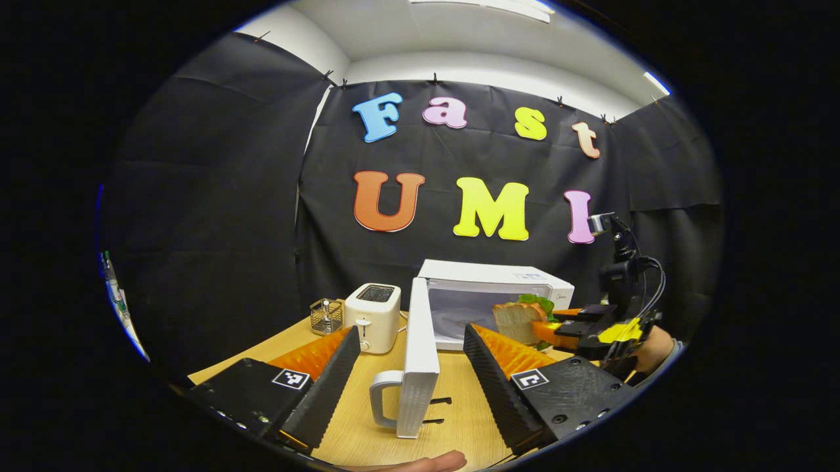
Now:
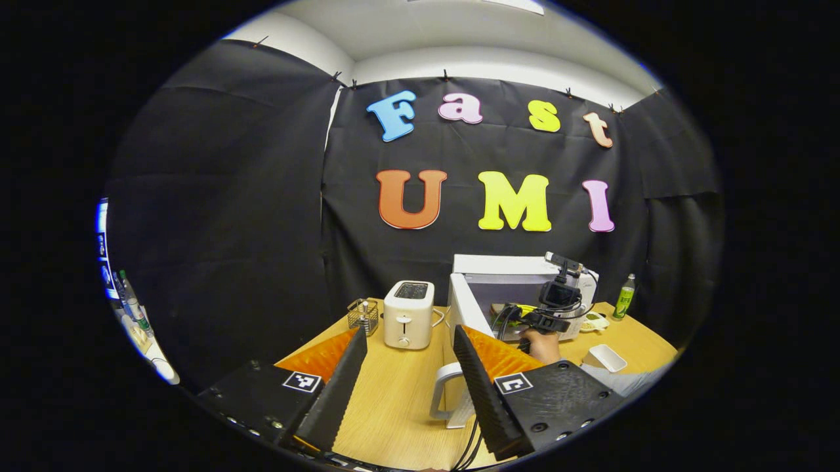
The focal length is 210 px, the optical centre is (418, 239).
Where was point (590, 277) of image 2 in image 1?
[565, 289]
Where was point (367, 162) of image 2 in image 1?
[347, 162]
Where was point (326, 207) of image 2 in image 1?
[302, 205]
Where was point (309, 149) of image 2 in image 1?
[291, 145]
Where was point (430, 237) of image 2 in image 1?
[403, 241]
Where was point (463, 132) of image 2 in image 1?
[445, 136]
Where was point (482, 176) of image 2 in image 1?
[460, 181]
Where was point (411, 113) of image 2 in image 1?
[396, 115]
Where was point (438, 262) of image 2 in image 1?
[408, 266]
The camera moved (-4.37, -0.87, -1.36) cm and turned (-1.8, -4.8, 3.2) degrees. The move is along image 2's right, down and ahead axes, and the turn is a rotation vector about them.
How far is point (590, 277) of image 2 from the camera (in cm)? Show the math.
Match in image 1: (565, 289)
Lens distortion: too large to triangulate
Depth by eye ≈ 39.7 cm
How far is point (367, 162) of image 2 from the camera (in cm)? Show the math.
Match in image 1: (347, 162)
Lens distortion: too large to triangulate
Depth by eye ≈ 91.6 cm
